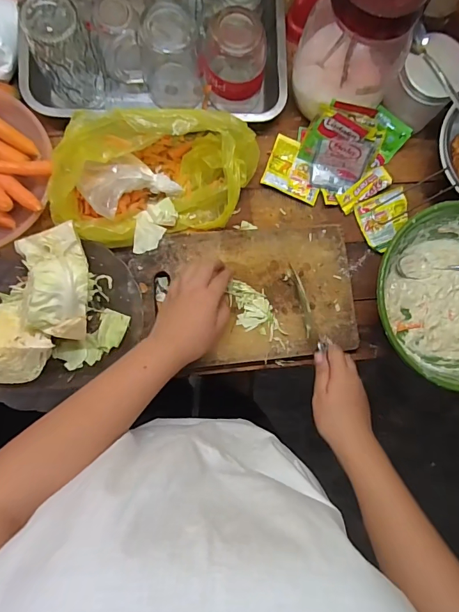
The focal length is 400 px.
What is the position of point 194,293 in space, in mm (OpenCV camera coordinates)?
(-40, -15, 475)

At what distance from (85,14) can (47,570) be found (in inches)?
23.48

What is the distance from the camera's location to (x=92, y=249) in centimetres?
53.3

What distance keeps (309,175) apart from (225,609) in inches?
20.20

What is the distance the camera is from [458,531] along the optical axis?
1.240m

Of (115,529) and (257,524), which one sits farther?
(257,524)

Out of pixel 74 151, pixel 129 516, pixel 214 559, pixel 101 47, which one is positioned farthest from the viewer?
pixel 101 47

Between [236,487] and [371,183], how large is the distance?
0.451m

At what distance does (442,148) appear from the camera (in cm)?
53.1

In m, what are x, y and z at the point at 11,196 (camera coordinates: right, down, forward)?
(-0.258, -0.132, 0.500)

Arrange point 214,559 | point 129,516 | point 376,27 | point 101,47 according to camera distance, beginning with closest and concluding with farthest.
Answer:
point 214,559, point 129,516, point 376,27, point 101,47

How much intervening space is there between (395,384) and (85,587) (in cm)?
127.3

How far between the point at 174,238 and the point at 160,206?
0.049 meters

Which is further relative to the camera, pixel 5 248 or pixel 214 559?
pixel 5 248

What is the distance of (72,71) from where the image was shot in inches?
19.47

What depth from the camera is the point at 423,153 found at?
0.587 metres

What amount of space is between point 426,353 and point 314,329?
6.82 inches

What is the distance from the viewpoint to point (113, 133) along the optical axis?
0.493 metres

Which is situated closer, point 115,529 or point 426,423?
point 115,529

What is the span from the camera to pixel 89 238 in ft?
1.732

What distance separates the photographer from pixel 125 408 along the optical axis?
1.266ft

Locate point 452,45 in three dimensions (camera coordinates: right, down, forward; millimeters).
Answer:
(280, -327, 481)

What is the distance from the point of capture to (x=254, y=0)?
510 millimetres
